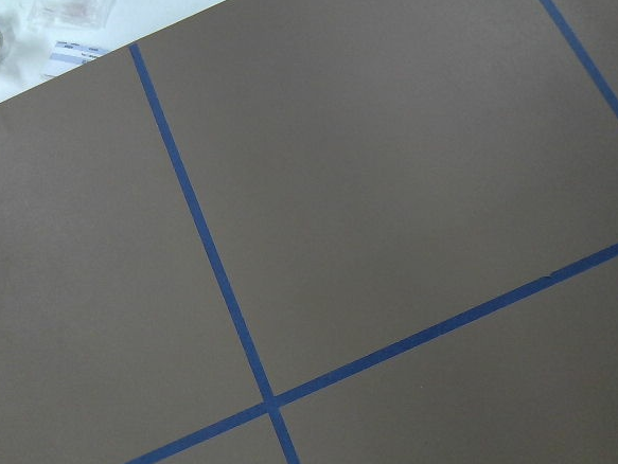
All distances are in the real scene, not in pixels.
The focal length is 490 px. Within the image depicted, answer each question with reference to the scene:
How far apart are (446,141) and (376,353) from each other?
210 millimetres

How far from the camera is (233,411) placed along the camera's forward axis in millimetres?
438

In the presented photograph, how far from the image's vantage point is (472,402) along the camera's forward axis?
16.46 inches

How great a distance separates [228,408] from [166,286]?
12.7 centimetres

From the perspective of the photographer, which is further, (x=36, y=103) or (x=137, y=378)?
(x=36, y=103)

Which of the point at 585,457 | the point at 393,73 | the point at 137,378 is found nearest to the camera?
the point at 585,457

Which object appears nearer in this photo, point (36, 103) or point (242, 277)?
point (242, 277)

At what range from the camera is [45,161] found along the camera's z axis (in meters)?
0.51

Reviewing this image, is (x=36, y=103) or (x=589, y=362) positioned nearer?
(x=589, y=362)

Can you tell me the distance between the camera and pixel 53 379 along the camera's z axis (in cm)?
46.2

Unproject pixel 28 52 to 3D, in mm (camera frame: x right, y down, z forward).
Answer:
(-372, -238, 653)

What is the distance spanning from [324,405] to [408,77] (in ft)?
1.06

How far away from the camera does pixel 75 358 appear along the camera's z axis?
0.46m

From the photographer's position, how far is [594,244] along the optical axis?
17.14 inches

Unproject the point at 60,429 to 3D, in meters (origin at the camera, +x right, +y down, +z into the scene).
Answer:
(-0.228, 0.182, 0.450)

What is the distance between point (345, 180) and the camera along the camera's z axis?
0.47 metres

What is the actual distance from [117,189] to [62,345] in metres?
0.16

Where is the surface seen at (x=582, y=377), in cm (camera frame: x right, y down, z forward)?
(23.1, 12.3, 41.2)

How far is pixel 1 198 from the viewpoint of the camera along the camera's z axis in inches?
20.06

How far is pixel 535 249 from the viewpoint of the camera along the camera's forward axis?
17.32 inches

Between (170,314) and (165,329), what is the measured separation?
0.01 meters

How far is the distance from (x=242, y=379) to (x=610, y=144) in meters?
0.40

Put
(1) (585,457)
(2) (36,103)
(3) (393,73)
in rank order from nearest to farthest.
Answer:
(1) (585,457), (3) (393,73), (2) (36,103)
